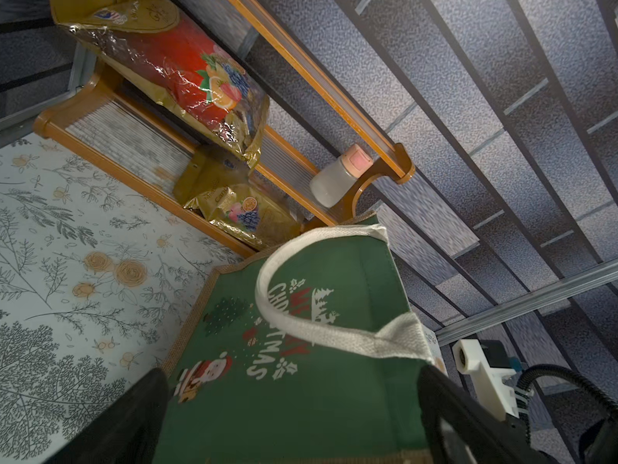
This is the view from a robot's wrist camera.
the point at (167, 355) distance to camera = 311 mm
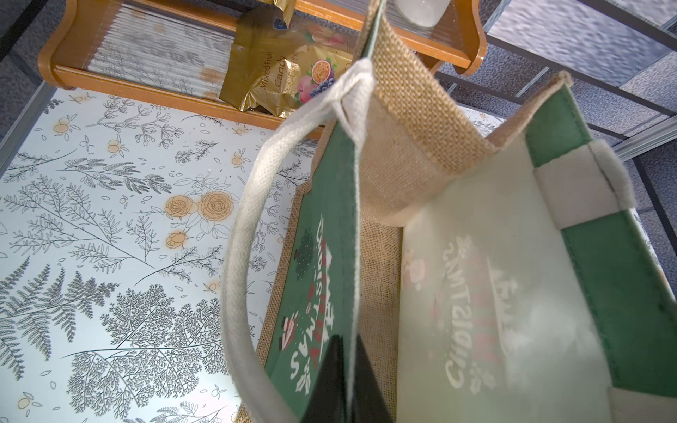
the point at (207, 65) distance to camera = 364 mm
